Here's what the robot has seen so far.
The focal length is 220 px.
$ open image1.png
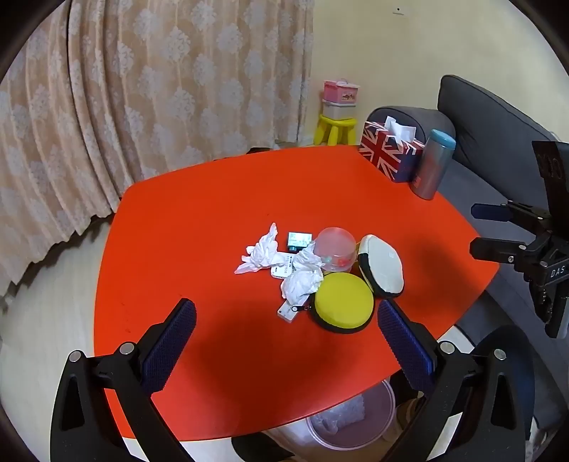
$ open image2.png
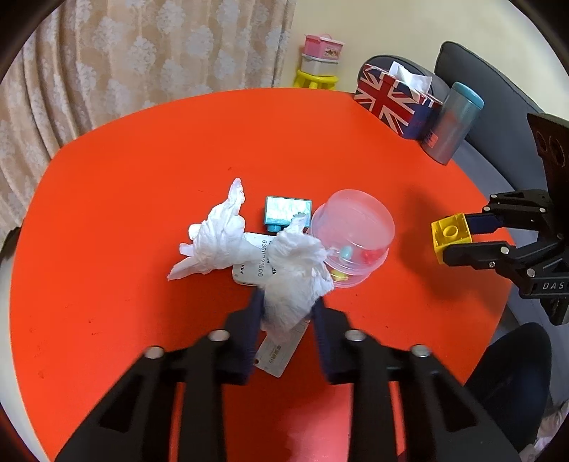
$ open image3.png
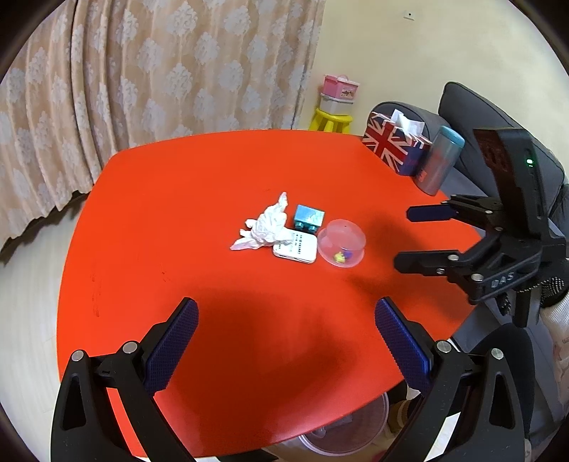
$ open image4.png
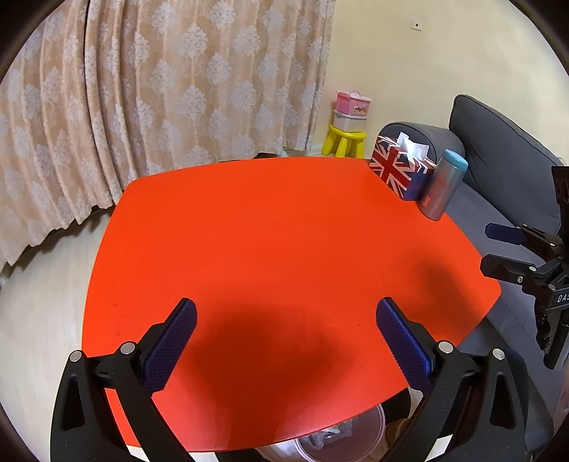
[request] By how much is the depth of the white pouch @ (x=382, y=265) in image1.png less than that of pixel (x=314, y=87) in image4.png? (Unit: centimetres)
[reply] 83.8
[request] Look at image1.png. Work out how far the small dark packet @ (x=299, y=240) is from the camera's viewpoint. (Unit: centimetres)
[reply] 28.6
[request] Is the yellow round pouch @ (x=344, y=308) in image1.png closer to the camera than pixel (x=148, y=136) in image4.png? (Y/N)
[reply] Y
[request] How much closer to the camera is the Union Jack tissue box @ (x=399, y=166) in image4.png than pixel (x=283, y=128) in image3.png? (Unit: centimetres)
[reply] 88.6
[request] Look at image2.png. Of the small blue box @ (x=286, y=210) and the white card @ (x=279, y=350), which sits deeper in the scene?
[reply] small blue box
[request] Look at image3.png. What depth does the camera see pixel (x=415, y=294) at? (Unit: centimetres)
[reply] 23.1
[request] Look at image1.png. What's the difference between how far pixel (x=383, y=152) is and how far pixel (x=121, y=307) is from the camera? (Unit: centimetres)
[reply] 23.7
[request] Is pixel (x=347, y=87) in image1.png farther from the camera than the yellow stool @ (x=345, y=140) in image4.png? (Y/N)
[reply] N
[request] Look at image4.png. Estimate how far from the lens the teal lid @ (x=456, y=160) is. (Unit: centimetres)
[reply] 31.8
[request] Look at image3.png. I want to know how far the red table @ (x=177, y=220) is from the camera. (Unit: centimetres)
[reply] 24.8
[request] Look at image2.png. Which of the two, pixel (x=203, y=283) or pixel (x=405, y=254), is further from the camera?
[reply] pixel (x=405, y=254)
